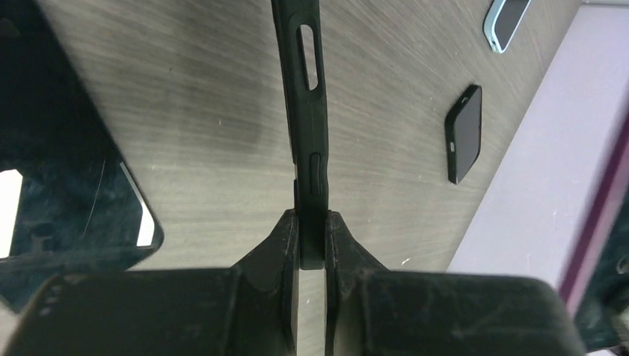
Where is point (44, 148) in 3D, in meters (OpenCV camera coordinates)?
(-0.111, -0.012, 0.131)

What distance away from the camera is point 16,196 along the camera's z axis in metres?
0.131

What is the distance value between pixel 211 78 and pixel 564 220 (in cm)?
74.7

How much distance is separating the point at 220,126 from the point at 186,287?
6.69 inches

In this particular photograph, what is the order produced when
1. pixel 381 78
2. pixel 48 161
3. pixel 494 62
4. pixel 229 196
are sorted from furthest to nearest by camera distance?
pixel 494 62
pixel 381 78
pixel 229 196
pixel 48 161

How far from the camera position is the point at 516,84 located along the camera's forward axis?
0.555m

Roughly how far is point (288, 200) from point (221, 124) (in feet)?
0.301

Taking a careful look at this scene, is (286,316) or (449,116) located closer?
(286,316)

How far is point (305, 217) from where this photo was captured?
0.127 m

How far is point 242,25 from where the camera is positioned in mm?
177

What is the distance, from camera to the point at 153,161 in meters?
0.173

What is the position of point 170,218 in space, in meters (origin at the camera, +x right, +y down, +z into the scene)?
(-0.086, 0.025, 0.194)

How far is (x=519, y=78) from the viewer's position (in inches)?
21.87

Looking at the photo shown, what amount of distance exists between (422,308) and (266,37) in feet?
0.618

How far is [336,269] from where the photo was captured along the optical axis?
0.081 metres

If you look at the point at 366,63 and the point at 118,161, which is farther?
the point at 366,63

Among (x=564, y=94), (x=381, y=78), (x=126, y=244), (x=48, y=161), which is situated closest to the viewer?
(x=48, y=161)

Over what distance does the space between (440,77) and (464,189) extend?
295 millimetres

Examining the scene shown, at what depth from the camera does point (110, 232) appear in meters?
0.163

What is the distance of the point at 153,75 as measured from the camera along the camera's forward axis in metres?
0.156

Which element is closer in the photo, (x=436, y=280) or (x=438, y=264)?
(x=436, y=280)

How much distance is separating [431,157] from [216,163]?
12.27 inches

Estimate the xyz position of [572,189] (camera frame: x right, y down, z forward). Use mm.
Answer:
(520, 23, 642)
